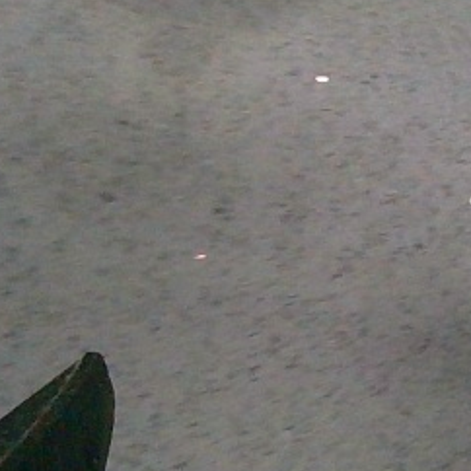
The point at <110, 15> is 0 inches above the counter.
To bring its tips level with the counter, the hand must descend 7 inches.
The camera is 11 inches above the counter.
